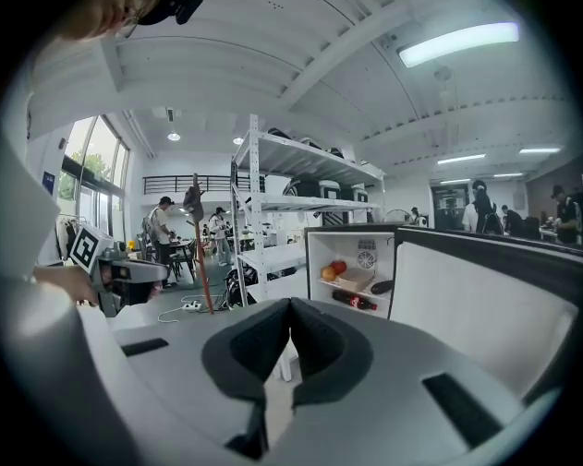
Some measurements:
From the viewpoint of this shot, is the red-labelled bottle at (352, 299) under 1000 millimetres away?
Yes
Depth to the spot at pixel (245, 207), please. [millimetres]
948 millimetres
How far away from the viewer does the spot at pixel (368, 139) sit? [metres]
2.323 metres
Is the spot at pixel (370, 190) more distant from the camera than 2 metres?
Yes
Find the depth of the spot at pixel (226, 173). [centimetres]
582.7 centimetres
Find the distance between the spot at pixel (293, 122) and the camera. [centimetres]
170.8 centimetres
